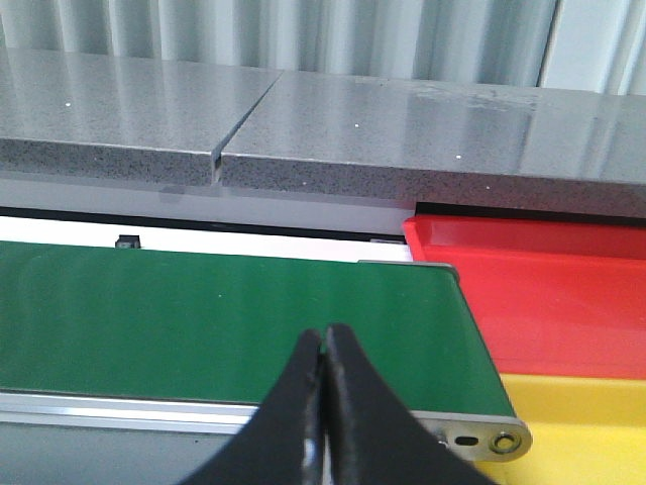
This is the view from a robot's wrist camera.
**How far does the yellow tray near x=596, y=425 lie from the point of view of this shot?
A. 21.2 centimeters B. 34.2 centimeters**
B

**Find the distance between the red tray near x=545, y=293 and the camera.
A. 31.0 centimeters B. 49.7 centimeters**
B

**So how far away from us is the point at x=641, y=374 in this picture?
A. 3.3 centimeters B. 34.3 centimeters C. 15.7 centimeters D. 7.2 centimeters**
B

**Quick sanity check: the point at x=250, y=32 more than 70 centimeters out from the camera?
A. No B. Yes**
B

